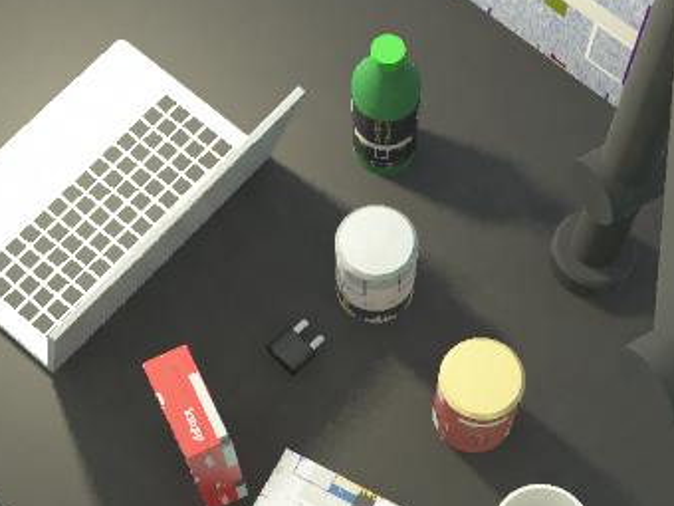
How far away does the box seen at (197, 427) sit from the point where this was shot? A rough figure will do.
It's 1.1 m away.
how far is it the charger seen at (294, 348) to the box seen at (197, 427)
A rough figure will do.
About 0.2 m.
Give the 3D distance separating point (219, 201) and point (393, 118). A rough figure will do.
Estimated: 0.2 m.
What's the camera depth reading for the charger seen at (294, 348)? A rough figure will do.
1.3 m.
